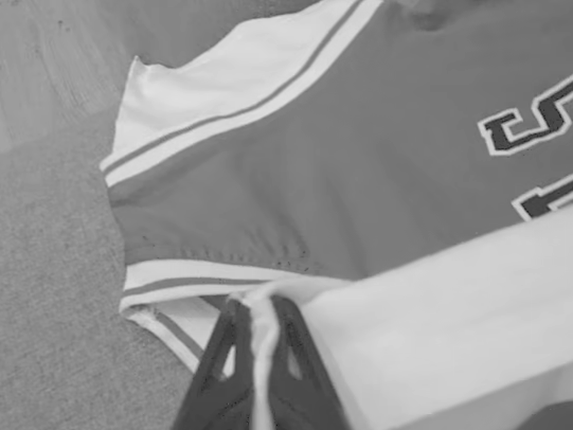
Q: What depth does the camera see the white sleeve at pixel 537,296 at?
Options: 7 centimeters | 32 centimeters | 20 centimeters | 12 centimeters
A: 12 centimeters
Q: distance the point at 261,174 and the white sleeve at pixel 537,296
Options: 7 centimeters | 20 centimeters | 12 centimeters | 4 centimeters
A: 12 centimeters
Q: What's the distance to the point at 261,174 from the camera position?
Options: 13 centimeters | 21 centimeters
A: 21 centimeters
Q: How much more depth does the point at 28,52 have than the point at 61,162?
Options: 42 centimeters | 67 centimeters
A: 67 centimeters
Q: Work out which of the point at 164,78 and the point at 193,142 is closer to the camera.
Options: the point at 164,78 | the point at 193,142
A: the point at 193,142
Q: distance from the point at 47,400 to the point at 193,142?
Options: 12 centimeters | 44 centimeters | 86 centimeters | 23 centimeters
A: 12 centimeters
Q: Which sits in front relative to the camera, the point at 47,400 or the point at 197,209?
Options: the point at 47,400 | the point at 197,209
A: the point at 47,400
